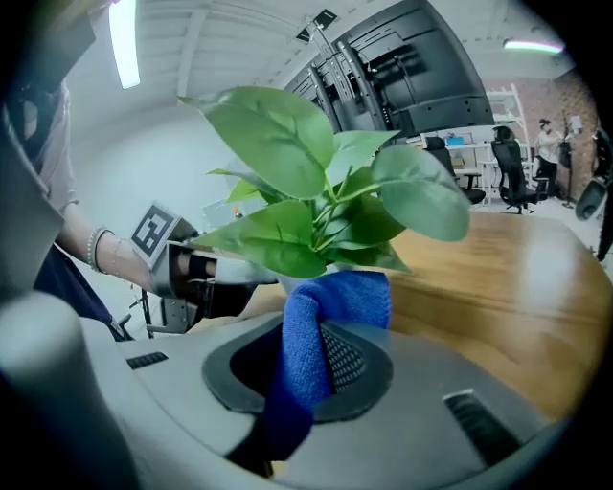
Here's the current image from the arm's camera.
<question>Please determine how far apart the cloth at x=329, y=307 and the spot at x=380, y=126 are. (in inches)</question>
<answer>Estimated: 25.4 in.</answer>
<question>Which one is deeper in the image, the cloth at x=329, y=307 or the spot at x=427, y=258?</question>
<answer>That's the spot at x=427, y=258.</answer>
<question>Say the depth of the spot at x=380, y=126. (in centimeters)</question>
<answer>Looks like 42.2 cm.</answer>
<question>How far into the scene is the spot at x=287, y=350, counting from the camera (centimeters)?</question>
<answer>I'd say 7.9 cm.</answer>
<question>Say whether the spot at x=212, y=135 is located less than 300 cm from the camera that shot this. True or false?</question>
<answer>True</answer>
